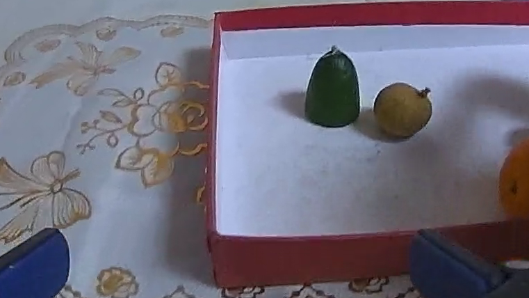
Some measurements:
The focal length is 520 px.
From end to end, how long is the dark green fruit near x=333, y=83? Report lengths in centimetres. Answer: 4 centimetres
How wide do my fingers need to spread to hold the dark green fruit near x=333, y=83? Report lengths in centimetres. Answer: 3 centimetres
Depth to the dark green fruit near x=333, y=83, please. Report lengths in centimetres. Answer: 27 centimetres
